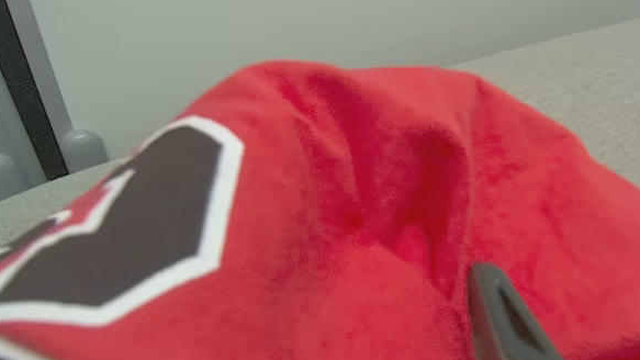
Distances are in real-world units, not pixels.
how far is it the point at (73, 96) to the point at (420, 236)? Around 19.8 in.
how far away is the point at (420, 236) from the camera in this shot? Its depth is about 4.4 in.
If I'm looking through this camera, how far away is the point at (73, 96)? The camera is 21.2 in from the point at (73, 96).
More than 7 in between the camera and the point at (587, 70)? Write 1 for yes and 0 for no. 1
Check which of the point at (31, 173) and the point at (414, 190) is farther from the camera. That's the point at (31, 173).
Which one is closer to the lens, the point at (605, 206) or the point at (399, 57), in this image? I'd say the point at (605, 206).
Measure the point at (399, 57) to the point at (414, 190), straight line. The distance is about 24.9 in.
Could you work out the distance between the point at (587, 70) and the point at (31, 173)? Looks like 20.1 in.
